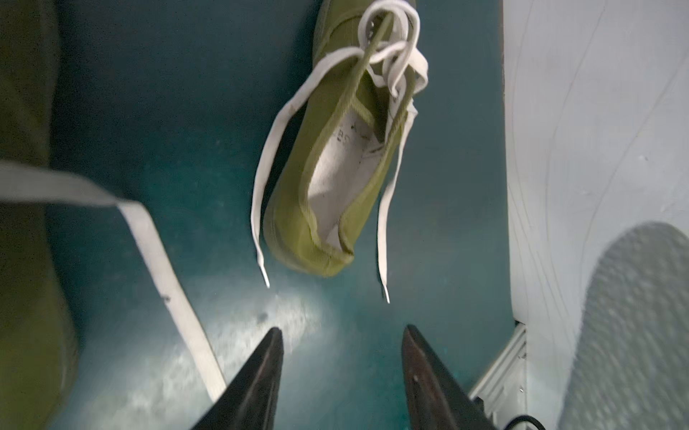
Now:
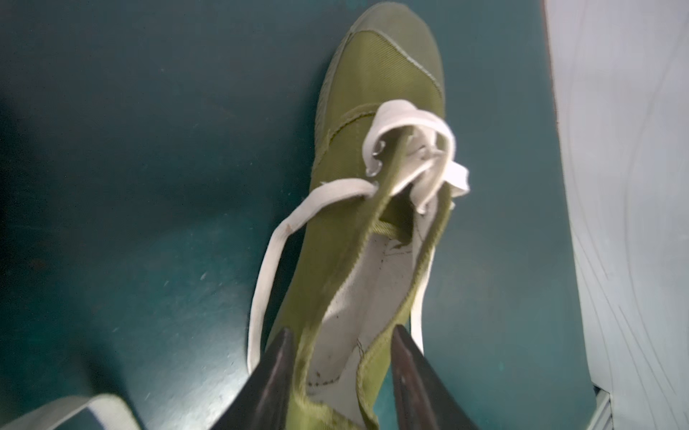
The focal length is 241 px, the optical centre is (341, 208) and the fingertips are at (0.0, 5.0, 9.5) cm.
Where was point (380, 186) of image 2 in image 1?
[368, 52]
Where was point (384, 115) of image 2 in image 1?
[375, 3]
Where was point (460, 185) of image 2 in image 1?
[422, 73]
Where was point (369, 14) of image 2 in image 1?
out of view
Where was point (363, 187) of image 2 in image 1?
[357, 51]
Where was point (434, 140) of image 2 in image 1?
[407, 28]
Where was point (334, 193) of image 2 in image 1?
[336, 58]
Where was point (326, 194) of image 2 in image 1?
[329, 61]
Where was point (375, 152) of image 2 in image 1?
[367, 30]
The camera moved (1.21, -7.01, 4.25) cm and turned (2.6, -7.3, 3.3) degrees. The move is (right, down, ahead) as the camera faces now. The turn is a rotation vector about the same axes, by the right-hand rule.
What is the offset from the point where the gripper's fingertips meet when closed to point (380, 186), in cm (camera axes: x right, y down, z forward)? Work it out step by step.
Match in image 1: (368, 52)
Lens distortion: small, but non-square pixels can throw off triangulation
Depth ~ 9.6 cm
Right of the camera = (x - centre x) * depth / focal length = (380 - 341) * 9.6 / 241 = 1.6 cm
Down from the camera = (y - centre y) * depth / focal length = (186 - 208) * 9.6 / 241 = -0.9 cm
Offset = (right, down, depth) - fingertips = (1.6, -0.9, 9.6) - (0.0, 5.0, 9.5) = (1.6, -5.9, 0.1) cm
Would closing now pinch that exact spot? no
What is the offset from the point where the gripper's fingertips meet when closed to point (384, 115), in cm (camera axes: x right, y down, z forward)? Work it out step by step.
Match in image 1: (375, 3)
Lens distortion: small, but non-square pixels can throw off triangulation
Depth ~ 9.5 cm
Right of the camera ~ 1.7 cm
Down from the camera ~ -3.5 cm
Offset = (right, down, depth) - fingertips = (1.7, -3.5, 9.5) - (0.0, 5.0, 9.5) = (1.7, -8.5, 0.0) cm
Would closing now pinch that exact spot? no
